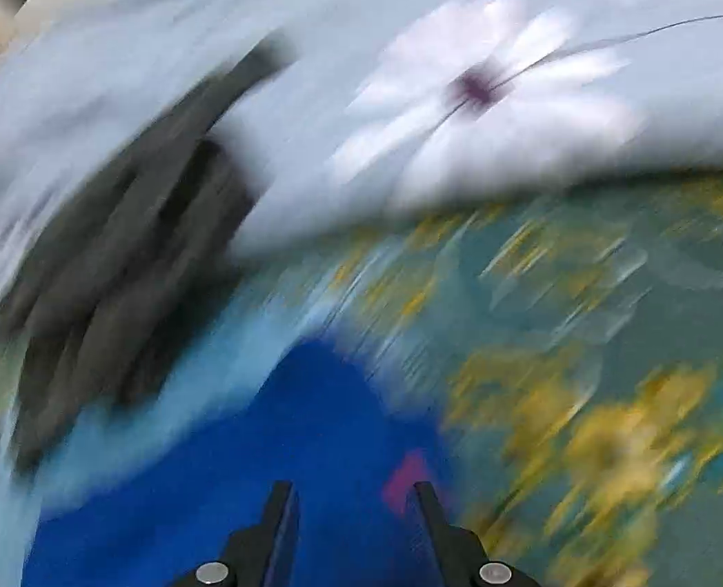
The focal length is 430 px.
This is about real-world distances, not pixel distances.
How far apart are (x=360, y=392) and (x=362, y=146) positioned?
0.501 ft

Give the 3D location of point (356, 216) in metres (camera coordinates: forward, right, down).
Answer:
(0.253, -0.003, -0.046)

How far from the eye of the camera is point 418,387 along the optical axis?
21.4 cm

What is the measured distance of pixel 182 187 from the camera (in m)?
0.281

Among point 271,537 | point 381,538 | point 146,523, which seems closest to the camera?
point 271,537

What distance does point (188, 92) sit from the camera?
1.400 feet

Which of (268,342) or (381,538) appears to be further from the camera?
(268,342)

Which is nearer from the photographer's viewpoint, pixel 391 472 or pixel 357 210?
pixel 391 472

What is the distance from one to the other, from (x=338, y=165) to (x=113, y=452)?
0.279 m

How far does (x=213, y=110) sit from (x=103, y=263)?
0.182 meters

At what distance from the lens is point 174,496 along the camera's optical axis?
0.756 feet

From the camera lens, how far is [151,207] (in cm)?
26.5

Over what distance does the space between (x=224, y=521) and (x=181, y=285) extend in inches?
5.96

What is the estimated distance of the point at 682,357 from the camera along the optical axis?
16.4 cm

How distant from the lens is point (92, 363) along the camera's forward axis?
255 mm

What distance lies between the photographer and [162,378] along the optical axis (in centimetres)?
29.7

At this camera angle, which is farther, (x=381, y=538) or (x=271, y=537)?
(x=381, y=538)

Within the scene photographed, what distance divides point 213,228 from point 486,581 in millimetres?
259

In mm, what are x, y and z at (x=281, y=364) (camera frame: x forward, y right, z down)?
(257, -50, 43)

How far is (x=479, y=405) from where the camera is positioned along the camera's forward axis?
0.196 metres

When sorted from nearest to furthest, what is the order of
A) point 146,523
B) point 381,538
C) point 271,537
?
1. point 271,537
2. point 381,538
3. point 146,523

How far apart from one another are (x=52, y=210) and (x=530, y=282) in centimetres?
59.9

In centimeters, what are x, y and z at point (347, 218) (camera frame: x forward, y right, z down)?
(25.5, -0.8, -4.6)
